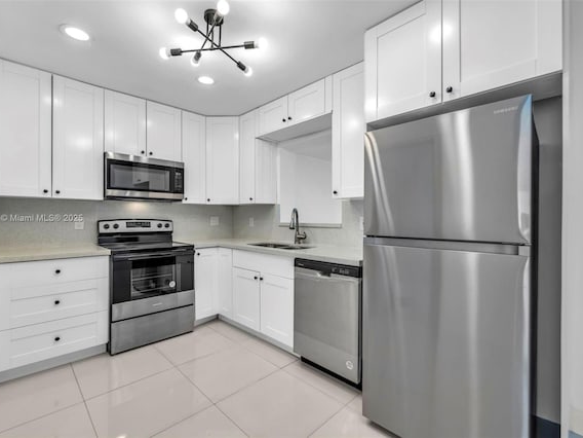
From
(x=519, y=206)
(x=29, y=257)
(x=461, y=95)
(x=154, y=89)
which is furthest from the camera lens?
(x=154, y=89)

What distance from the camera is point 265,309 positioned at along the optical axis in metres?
2.71

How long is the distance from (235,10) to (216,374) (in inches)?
96.3

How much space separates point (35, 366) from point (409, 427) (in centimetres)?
264

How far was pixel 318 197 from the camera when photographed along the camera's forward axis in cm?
313

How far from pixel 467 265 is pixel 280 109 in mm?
2248

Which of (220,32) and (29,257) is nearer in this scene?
(220,32)

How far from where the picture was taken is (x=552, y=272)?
1571 millimetres

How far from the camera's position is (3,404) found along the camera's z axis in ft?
5.88

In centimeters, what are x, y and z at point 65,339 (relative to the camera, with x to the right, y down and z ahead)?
(-181, 96, 228)

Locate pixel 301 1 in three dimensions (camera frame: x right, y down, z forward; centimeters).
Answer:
(5, -121, 165)

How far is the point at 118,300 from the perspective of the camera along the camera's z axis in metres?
2.51

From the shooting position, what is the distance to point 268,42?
2.02 meters

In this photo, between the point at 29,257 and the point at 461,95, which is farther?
the point at 29,257

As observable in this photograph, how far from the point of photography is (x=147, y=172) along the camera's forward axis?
289 cm

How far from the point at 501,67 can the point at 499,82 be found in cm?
7

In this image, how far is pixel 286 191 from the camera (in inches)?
137

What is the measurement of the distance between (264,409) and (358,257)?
1143 millimetres

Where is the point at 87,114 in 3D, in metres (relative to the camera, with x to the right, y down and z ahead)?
(-1.84, -0.94, 2.59)

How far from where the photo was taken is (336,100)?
2460 mm

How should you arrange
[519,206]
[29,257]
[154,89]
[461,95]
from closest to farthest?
[519,206]
[461,95]
[29,257]
[154,89]

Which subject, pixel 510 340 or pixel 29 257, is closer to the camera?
pixel 510 340

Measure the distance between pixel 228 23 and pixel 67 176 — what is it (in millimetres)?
1896
